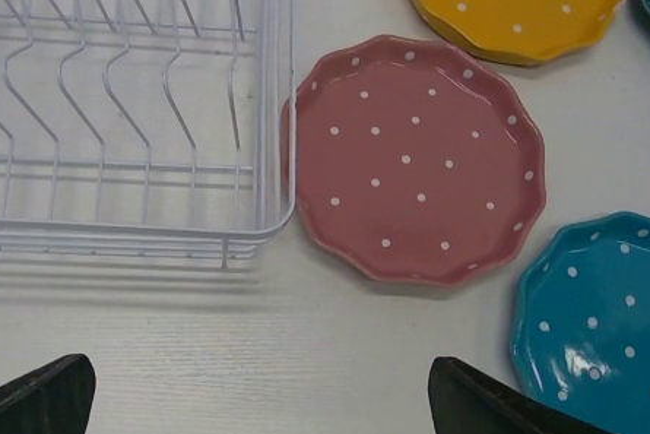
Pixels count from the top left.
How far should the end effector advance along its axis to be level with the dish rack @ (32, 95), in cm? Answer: 29.0 cm
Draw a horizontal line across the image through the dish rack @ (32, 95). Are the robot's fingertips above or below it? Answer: below
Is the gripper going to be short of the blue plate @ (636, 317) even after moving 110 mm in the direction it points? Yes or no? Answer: yes
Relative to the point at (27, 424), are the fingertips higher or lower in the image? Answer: higher
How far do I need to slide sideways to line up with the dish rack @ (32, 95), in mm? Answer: 175 mm to the left
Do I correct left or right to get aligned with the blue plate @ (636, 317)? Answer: right
